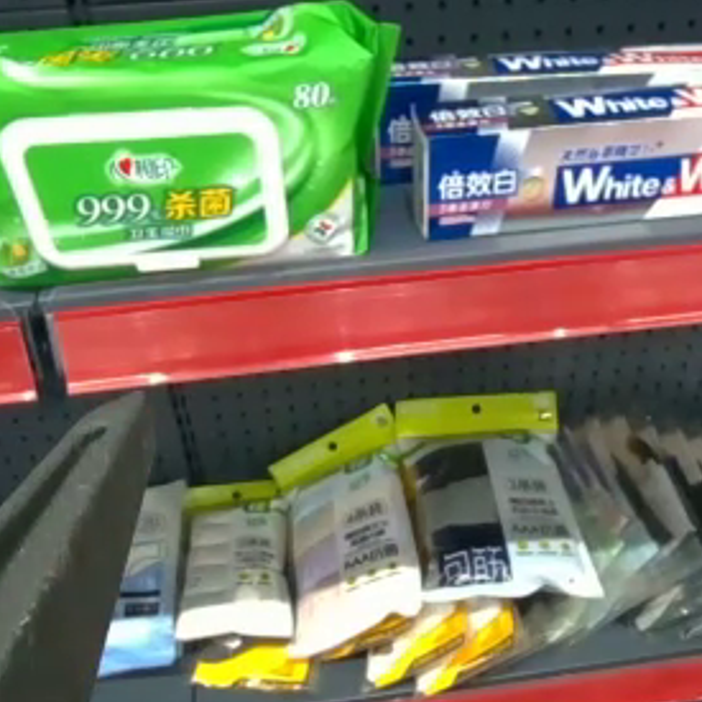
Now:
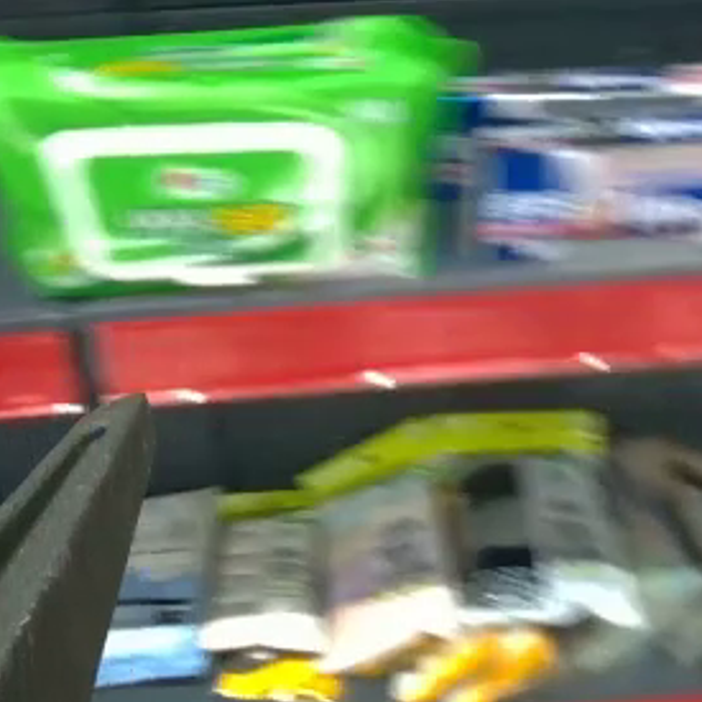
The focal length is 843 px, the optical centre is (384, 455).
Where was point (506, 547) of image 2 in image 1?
[468, 527]
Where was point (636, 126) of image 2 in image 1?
[578, 104]
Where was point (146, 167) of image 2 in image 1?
[96, 154]
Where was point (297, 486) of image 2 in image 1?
[262, 477]
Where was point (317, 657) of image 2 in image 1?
[288, 642]
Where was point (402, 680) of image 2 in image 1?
[370, 661]
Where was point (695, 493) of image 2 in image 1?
[656, 469]
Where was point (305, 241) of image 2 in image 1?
[254, 224]
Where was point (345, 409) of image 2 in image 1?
[310, 397]
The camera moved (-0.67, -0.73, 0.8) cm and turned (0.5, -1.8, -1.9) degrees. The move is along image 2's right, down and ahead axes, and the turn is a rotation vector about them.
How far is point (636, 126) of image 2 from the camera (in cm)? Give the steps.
In image 1: (578, 104)
Lens distortion: small
Without the rotation = (578, 104) rotated by (-0.5, 1.8, 1.9) degrees = (617, 117)
Disparity in x = 617 - 636 = -19 px
Pixels from centre = 617 - 384 = 233 px
Depth = (focal length * move right - pixels from centre * move ahead) / disparity = (843 * (-0.67) - 233 * 0.8) / (-19) = (-564.81 - 186.4) / (-19) = -751.21 / (-19) = 39.5 cm
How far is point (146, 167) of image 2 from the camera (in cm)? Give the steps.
In image 1: (96, 154)
Lens distortion: small
Without the rotation = (96, 154) rotated by (-0.5, 1.8, 1.9) degrees = (136, 156)
Disparity in y = 156 - 167 = -11 px
Pixels from centre = 156 - 455 = -299 px
Depth = (focal length * move down - pixels from centre * move ahead) / disparity = (843 * (-0.73) - (-299) * 0.8) / (-11) = (-615.39 - (-239.2)) / (-11) = -376.19 / (-11) = 34.2 cm
